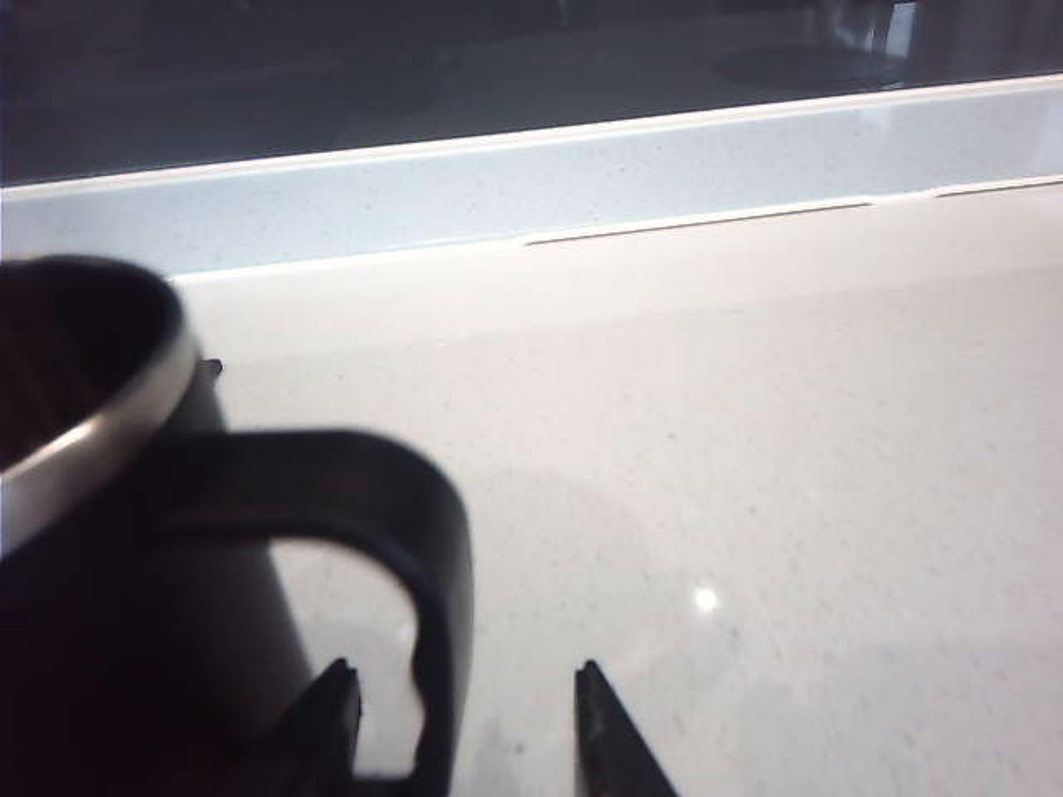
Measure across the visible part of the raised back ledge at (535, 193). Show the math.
Actual span ≈ 5.1 cm
Edges: (529, 131), (540, 230)
Span in the image = √((540 − 529)² + (230 − 131)²) = 100 px
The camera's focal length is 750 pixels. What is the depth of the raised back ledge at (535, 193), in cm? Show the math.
Distance from the camera = focal length × actual span ÷ span in the image = 750 × 5.1 ÷ 100 = 38.2 cm
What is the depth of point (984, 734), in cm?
15.5
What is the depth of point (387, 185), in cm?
39.8
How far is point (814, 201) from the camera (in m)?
0.423
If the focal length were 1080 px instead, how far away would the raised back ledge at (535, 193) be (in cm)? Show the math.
Distance from the camera = focal length × actual span ÷ span in the image = 1080 × 5.1 ÷ 100 = 55.1 cm
